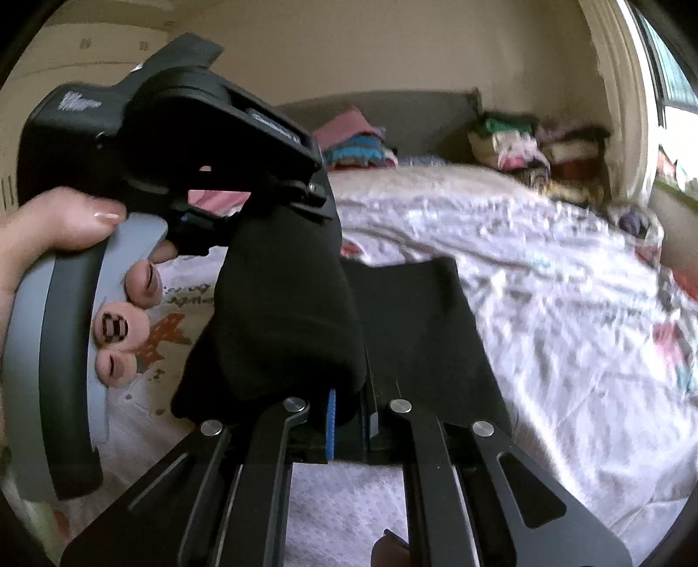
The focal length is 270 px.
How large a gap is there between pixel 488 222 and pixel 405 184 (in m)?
0.614

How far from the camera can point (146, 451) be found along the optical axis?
122 mm

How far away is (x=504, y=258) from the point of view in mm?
333

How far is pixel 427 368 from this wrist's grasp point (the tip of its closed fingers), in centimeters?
7.4

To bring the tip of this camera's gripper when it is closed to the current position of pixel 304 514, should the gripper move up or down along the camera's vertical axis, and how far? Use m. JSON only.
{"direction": "down", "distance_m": 0.079}

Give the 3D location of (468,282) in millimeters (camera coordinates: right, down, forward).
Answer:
(138, -4, 282)

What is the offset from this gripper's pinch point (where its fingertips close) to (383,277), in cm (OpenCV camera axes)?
(3.7, -4.6, 15.0)

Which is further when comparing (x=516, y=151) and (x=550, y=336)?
(x=516, y=151)

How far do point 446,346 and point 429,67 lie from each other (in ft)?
7.744

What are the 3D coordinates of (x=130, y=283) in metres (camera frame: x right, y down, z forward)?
(-0.074, -0.001, 0.070)

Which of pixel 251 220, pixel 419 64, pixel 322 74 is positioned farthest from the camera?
pixel 322 74

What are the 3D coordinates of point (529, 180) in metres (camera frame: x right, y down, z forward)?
(1.025, -0.596, 1.160)

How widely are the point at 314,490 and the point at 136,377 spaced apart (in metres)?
0.206

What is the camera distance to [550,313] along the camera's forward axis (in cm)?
21.6

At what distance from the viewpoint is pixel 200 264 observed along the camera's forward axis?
0.396 metres

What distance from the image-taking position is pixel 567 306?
8.46 inches

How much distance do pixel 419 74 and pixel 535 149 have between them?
1144mm

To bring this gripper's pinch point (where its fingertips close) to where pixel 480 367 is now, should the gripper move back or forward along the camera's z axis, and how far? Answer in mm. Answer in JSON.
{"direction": "forward", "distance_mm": 33}

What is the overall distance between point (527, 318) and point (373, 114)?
1.959m

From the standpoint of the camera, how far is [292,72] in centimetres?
172.8

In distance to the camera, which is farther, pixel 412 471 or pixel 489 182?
pixel 489 182

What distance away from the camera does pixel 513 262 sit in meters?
0.314

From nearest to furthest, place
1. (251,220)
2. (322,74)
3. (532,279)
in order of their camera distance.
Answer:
1. (251,220)
2. (532,279)
3. (322,74)

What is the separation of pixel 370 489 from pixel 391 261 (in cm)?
29.0

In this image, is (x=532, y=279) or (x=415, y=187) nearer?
(x=532, y=279)

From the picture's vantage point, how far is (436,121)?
1.610 metres

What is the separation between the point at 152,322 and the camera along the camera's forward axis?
27.8 centimetres
